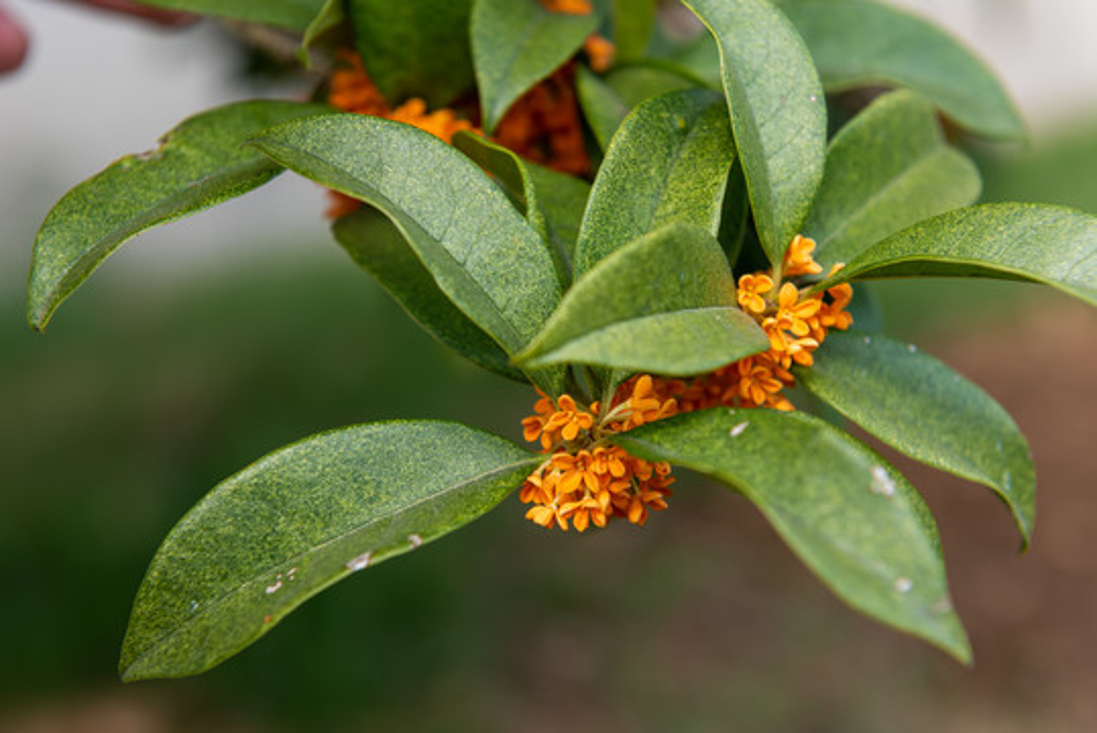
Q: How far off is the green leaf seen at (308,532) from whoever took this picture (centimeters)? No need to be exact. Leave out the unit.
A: 28
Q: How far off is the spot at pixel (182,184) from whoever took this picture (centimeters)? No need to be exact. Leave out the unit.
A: 31
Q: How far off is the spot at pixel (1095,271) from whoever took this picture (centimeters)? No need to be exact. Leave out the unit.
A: 27
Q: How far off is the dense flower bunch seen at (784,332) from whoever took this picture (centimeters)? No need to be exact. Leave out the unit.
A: 30
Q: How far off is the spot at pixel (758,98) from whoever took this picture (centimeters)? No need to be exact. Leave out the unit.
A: 30
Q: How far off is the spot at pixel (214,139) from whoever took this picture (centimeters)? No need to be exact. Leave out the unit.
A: 32
